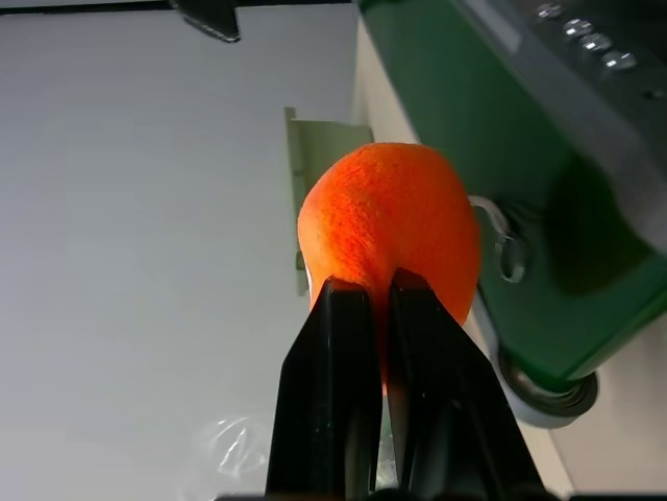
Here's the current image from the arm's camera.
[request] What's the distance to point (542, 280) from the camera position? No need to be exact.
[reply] 14 cm
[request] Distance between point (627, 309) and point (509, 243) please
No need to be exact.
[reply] 5 cm
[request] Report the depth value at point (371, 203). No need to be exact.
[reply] 9 cm
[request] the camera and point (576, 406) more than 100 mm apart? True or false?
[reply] true
